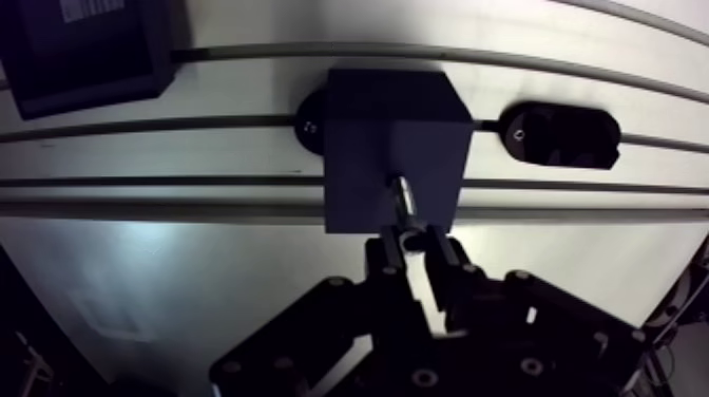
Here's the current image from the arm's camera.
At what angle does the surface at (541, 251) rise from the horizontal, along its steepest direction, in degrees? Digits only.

0

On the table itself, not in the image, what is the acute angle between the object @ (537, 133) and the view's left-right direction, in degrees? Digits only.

11

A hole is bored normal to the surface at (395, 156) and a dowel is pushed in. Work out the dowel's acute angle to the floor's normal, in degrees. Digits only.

1

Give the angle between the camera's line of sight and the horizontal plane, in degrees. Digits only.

54

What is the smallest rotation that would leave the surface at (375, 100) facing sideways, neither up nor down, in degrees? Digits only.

4

